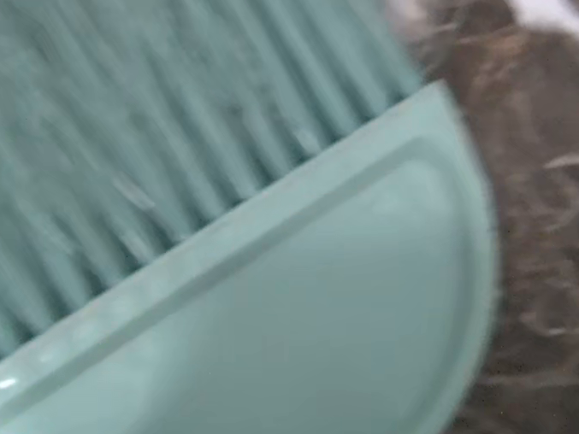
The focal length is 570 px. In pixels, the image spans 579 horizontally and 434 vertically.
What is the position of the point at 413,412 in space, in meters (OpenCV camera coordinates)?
(0.023, 0.035, 0.109)

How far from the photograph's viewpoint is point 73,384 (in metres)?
0.100

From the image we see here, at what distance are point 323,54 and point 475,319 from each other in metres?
0.057

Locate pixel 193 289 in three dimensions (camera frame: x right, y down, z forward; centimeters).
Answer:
(-1.8, 1.2, 10.4)

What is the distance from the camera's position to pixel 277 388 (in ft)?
0.348

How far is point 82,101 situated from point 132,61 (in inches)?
0.45

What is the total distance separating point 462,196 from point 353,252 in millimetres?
24

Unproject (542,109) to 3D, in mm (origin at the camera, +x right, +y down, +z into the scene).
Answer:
(51, -20, 117)

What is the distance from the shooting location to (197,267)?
0.104 m

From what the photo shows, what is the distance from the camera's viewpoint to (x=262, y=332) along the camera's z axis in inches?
4.19

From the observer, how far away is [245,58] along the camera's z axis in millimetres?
112

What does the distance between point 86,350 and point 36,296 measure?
13 millimetres

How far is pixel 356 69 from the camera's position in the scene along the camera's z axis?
0.113 m

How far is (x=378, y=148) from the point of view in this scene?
11.0 cm

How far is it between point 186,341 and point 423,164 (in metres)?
0.054

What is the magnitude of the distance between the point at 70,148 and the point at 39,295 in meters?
0.026

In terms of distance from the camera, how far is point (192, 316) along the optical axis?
104mm

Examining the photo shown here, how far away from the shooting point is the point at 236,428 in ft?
0.342
